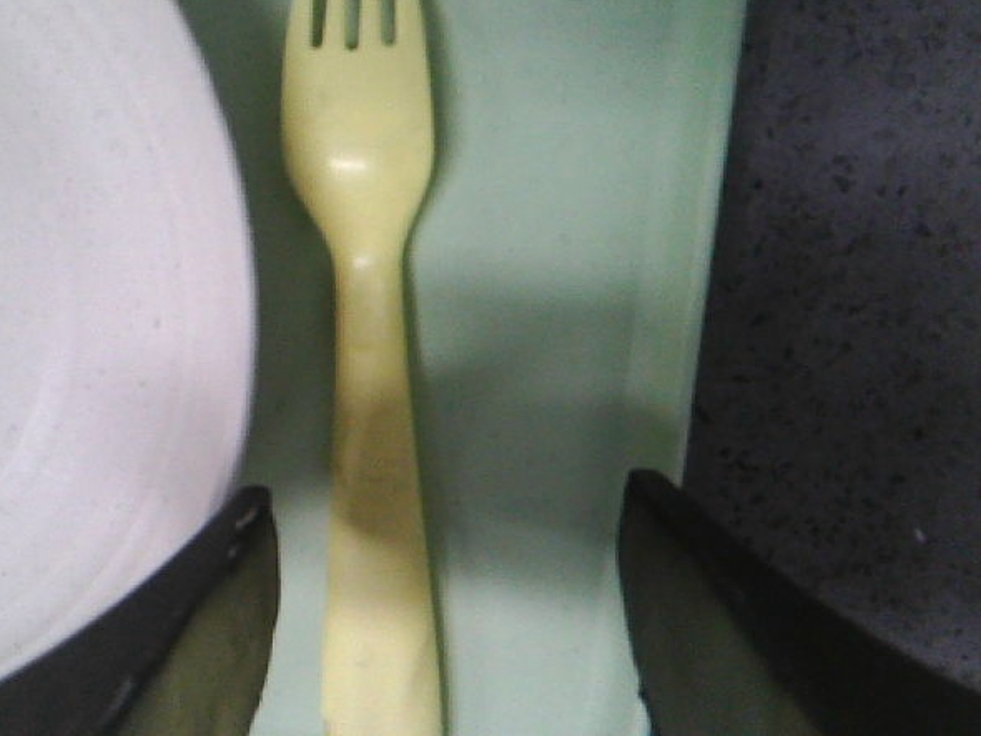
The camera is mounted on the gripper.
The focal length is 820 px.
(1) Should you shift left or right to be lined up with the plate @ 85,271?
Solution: left
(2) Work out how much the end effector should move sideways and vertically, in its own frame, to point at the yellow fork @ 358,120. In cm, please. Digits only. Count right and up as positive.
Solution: [-1.8, 5.3]
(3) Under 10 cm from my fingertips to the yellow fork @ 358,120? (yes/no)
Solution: Yes
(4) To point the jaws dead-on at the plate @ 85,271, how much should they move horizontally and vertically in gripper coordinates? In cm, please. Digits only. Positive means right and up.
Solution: [-6.8, 2.7]
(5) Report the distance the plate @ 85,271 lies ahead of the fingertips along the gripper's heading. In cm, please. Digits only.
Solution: 4.3
